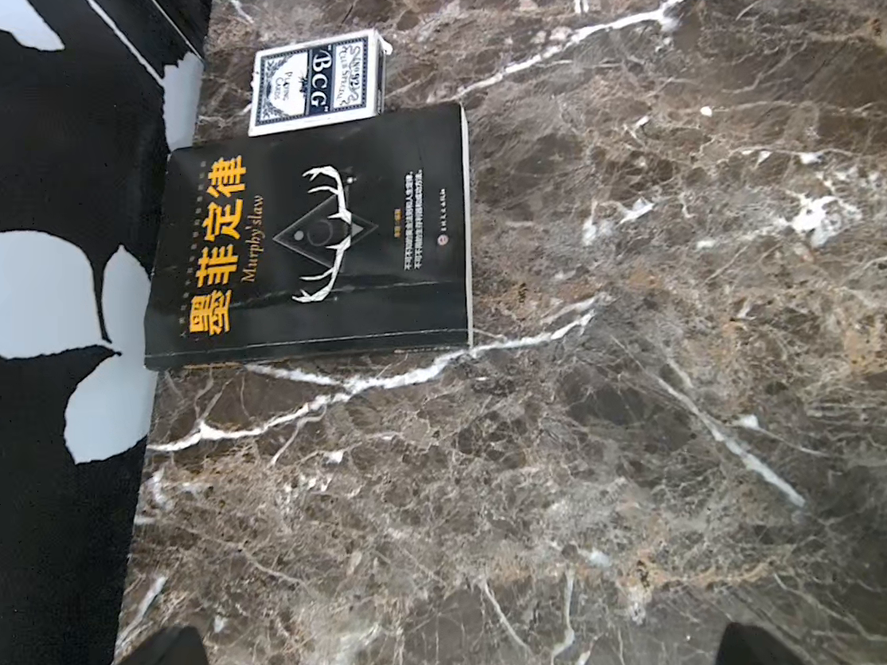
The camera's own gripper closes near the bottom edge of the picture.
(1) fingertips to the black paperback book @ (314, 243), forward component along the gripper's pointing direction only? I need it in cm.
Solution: 26.1 cm
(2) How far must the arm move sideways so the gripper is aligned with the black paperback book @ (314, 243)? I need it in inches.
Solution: 3.5 in left
